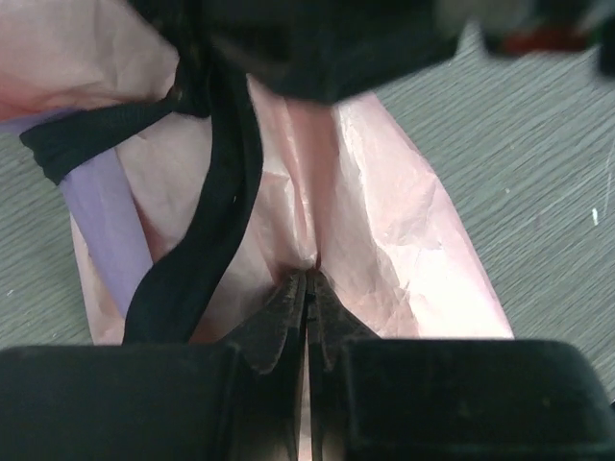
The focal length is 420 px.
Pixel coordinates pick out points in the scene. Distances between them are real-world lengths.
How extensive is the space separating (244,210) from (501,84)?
12.4cm

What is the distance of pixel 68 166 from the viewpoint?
131 millimetres

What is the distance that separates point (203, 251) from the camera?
0.452ft

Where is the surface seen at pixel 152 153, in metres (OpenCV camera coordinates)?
(-0.051, -0.026, 0.138)

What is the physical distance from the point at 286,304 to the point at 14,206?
94 mm

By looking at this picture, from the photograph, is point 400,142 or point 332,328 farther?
point 400,142

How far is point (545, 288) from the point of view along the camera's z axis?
19.4 centimetres

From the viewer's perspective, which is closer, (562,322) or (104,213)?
(104,213)

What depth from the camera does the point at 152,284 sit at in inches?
5.31

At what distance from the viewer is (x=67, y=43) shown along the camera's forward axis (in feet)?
0.42

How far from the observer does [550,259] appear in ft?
0.63

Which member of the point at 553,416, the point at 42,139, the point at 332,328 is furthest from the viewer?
the point at 42,139

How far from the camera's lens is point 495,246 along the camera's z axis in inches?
7.24

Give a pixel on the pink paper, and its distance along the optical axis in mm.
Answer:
(385, 221), 137 mm

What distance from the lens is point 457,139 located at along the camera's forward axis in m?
0.17

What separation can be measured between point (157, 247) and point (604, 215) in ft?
0.68

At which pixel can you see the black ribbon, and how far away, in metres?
[212,221], 0.138 metres

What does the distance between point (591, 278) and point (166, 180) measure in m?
0.20

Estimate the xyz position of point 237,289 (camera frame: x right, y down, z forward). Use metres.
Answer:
(-0.024, 0.021, 0.144)
